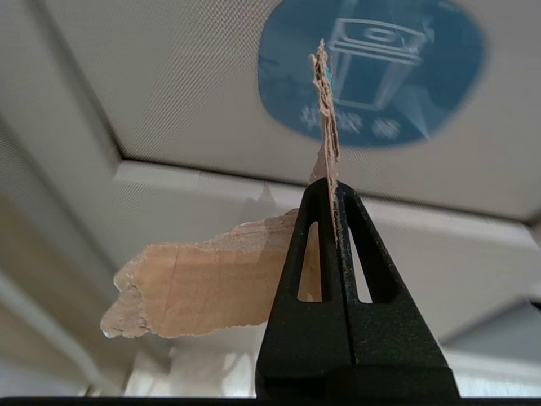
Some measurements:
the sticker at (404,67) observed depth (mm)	152
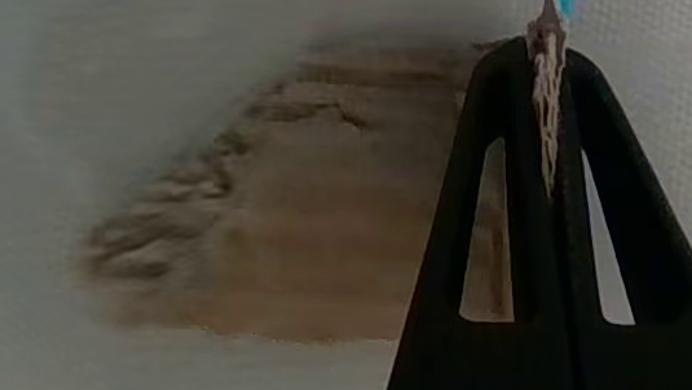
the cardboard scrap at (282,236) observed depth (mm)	153
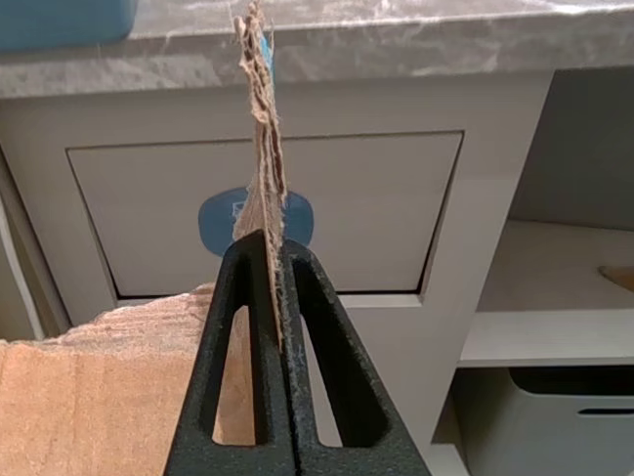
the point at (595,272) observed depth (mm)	846
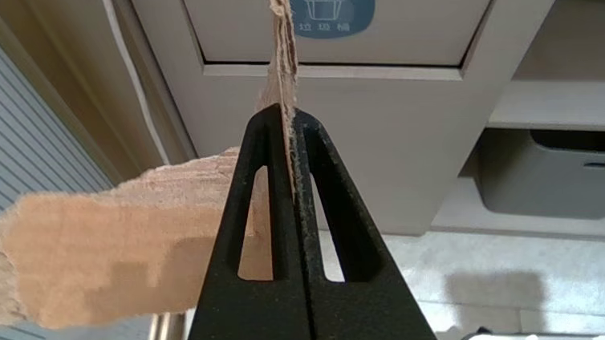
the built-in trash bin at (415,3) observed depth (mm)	517
